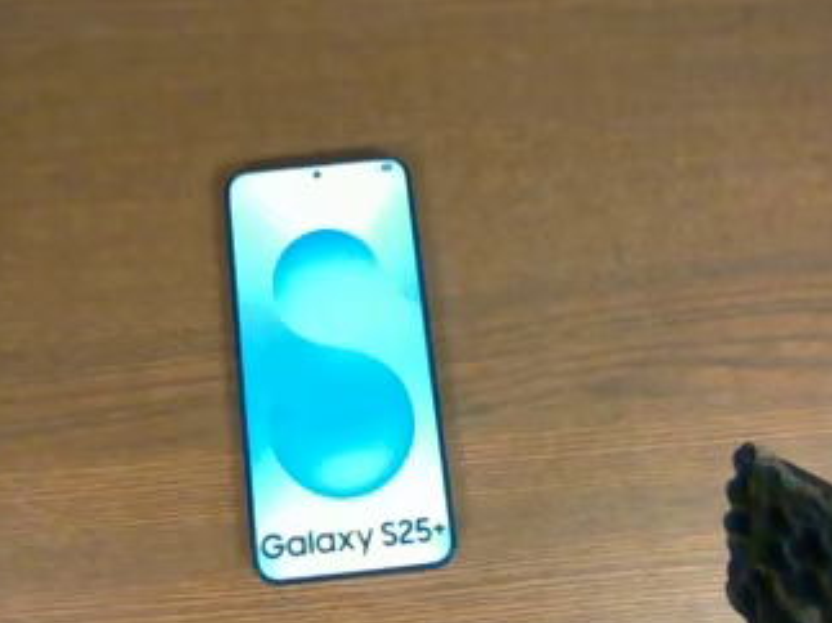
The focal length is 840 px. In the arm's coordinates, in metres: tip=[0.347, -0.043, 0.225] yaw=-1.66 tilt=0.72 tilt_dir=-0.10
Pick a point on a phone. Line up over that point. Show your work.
Phone: pixel (338, 392)
Spot straight below the gripper: (329, 458)
Offset right in the picture ≈ 0.004 m
Offset up in the picture ≈ 0.025 m
Picture right, in the arm's axes = (cos(yaw), sin(yaw)) = (cos(-1.66), sin(-1.66)) = (-0.089, -0.996)
Picture up, in the arm's axes = (-sin(yaw), cos(yaw)) = (0.996, -0.089)
Move = offset right * picture right + offset up * picture up = 0.004 * (-0.089, -0.996) + 0.025 * (0.996, -0.089) = (0.025, -0.006) m
Target = tip + move = (0.347, -0.043) + (0.025, -0.006) = (0.372, -0.049) m
Length of the move = sqrt(0.025^2 + (-0.006)^2) = 0.026 m
Lined up already (within 0.02 m)? 0.026 >= 0.02, so no
